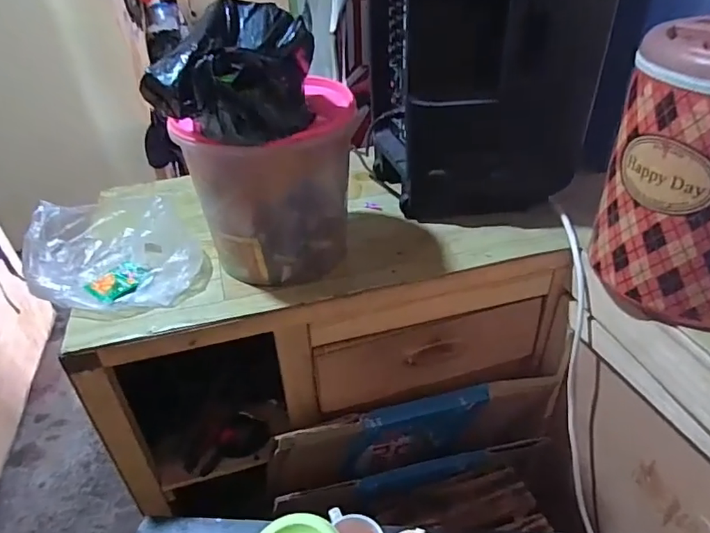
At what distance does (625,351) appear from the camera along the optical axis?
29.89 inches

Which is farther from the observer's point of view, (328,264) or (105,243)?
(105,243)

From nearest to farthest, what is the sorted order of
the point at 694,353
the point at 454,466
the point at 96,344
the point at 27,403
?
the point at 694,353 < the point at 96,344 < the point at 454,466 < the point at 27,403

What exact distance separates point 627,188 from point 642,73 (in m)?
0.136

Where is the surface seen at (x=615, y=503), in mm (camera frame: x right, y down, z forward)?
(455, 415, 868)

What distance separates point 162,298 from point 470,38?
586 millimetres

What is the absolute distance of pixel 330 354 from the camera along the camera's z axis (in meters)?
0.810

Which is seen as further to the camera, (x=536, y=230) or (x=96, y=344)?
(x=536, y=230)

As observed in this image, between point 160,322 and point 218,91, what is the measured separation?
35.8cm

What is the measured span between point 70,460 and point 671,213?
76.48 inches

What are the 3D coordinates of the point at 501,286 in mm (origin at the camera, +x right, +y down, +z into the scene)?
(243, 34, 845)

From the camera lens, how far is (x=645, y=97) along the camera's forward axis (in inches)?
24.14

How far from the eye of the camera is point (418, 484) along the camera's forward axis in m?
0.962

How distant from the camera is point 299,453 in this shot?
787mm

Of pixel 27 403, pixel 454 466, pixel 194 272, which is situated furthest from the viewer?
pixel 27 403

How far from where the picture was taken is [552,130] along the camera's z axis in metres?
0.835

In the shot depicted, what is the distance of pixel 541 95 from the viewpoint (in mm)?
796

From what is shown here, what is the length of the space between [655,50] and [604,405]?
546mm

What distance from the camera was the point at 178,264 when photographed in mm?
770

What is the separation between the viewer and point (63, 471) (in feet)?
5.687

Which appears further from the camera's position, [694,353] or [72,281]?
[72,281]

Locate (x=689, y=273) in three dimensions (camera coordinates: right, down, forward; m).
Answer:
(0.411, 0.010, 0.628)

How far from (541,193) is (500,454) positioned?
1.660 ft
